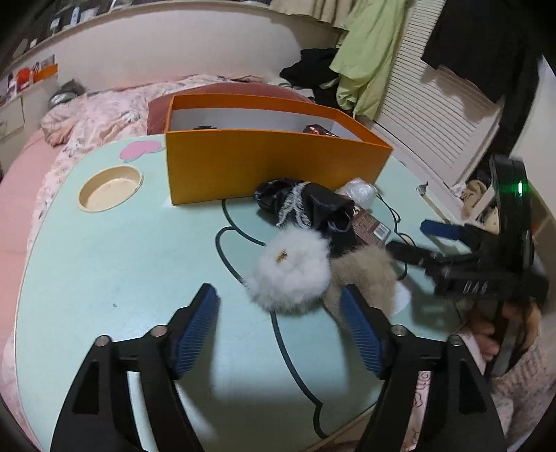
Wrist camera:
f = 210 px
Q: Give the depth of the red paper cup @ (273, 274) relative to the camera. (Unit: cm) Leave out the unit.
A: Not in view
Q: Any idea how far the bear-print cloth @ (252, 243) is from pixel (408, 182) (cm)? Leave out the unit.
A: Not in this picture
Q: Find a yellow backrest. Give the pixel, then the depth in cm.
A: Not in view
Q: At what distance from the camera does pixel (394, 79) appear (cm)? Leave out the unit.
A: 76.5
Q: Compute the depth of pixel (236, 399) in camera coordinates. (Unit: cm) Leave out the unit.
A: 8.5
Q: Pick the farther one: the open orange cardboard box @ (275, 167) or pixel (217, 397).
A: open orange cardboard box @ (275, 167)
